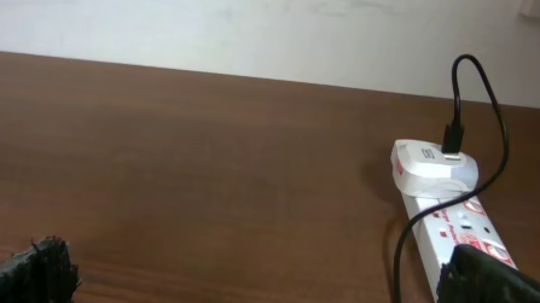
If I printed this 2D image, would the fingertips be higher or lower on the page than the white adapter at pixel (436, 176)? lower
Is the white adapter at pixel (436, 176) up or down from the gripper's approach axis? down
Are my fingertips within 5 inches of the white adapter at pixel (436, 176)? no
